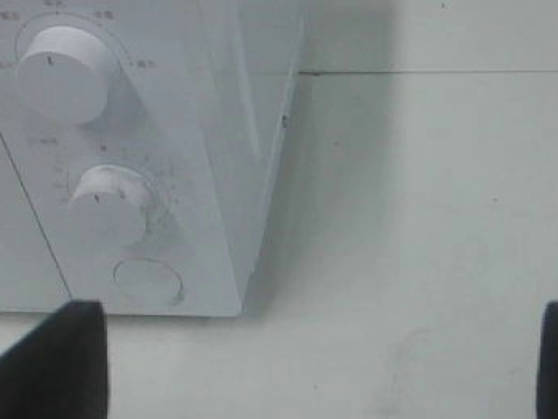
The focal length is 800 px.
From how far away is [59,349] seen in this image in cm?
10.1

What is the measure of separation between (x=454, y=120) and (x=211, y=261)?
23.9 centimetres

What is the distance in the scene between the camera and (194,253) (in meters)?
0.406

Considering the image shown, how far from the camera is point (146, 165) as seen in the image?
0.367 m

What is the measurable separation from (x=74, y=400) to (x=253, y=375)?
1.091ft

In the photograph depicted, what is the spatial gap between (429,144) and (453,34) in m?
0.140

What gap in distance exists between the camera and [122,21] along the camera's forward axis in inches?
12.32

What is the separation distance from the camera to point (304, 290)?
1.535 feet

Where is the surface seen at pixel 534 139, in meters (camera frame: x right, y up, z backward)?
(0.177, 0.048, -0.542)

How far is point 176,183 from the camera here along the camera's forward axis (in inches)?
14.68

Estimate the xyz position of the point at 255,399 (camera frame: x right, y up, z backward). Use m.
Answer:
(-0.012, -0.097, -0.421)

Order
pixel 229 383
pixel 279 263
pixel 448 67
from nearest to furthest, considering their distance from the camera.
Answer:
pixel 229 383 < pixel 279 263 < pixel 448 67

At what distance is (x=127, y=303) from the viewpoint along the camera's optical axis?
443mm

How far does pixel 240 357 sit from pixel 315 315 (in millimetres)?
48

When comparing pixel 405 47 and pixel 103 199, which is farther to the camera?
pixel 405 47

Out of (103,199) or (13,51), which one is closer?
(13,51)

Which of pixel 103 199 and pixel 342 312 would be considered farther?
pixel 342 312

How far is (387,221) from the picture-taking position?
50.0 centimetres

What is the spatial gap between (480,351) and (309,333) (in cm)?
9.2

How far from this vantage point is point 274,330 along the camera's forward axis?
1.477 feet

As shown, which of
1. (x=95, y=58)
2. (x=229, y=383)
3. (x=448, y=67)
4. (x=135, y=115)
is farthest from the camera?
(x=448, y=67)

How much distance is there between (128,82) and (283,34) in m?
0.221

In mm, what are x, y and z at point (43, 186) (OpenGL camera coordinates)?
(-111, 11, -386)
